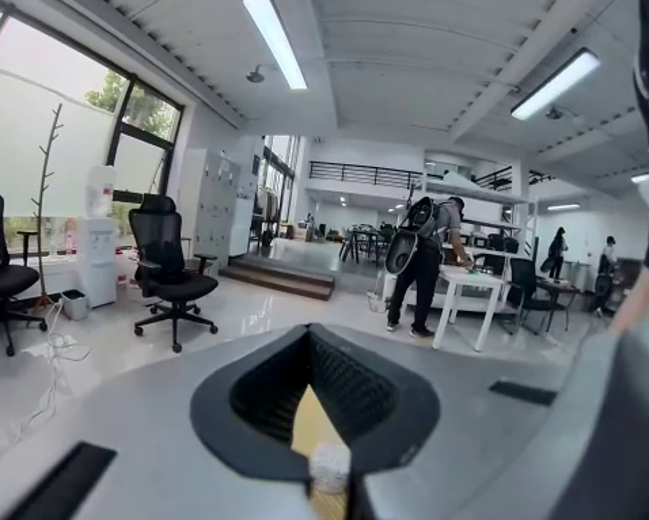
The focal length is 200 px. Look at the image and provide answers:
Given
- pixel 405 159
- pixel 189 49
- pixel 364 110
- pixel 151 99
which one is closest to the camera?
pixel 189 49

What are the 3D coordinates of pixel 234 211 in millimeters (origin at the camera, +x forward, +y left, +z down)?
(3126, 1497, -789)

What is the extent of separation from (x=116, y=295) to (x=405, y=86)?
405.3 centimetres

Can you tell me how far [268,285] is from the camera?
3012 millimetres

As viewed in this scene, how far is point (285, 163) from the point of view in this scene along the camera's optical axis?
14.189ft

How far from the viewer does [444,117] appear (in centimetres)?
243.2

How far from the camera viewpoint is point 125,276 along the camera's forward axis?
1.61 meters

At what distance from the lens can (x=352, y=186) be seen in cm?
437.9

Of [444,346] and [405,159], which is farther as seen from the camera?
[405,159]

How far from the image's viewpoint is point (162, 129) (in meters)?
2.01

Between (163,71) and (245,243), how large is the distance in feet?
9.92

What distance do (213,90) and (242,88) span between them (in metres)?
0.50

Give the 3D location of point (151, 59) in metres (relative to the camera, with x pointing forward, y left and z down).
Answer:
(1.129, 1.910, -2.183)

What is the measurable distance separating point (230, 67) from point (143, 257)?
247.1 centimetres

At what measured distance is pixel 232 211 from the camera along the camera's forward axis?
121.34 inches

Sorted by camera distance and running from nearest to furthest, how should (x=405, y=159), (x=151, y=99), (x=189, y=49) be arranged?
(x=189, y=49), (x=151, y=99), (x=405, y=159)

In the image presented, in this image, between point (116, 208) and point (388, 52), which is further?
point (116, 208)

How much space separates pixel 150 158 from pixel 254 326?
263.3 cm

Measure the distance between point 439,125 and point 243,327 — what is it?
394.1 cm

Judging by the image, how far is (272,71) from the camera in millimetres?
1835

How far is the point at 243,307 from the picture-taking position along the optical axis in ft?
7.37

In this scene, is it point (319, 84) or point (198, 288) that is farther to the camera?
point (319, 84)

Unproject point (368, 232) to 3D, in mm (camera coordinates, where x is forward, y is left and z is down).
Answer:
(4359, -952, -569)
